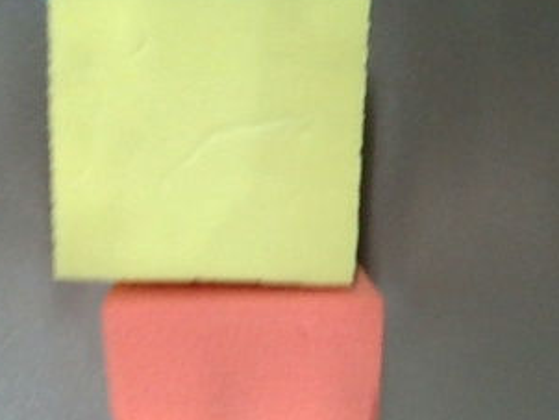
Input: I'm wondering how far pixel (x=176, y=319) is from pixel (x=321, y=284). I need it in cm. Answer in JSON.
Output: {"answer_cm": 3.2}
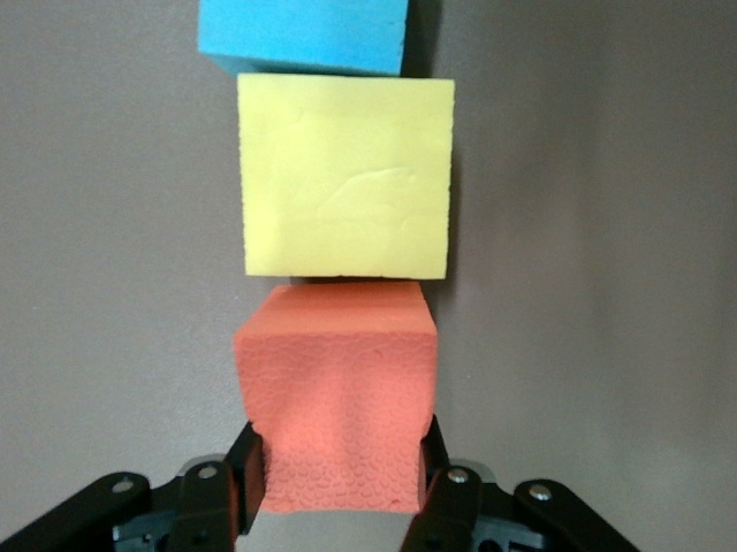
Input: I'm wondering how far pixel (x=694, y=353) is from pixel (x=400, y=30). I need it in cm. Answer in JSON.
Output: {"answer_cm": 21.2}
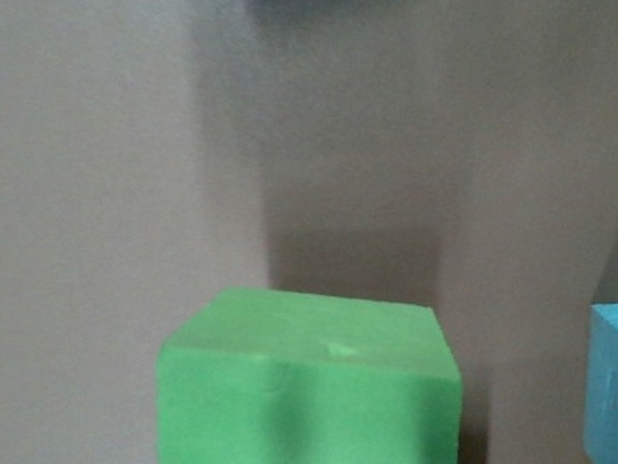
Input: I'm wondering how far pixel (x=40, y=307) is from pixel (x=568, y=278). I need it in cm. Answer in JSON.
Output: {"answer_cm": 19.5}
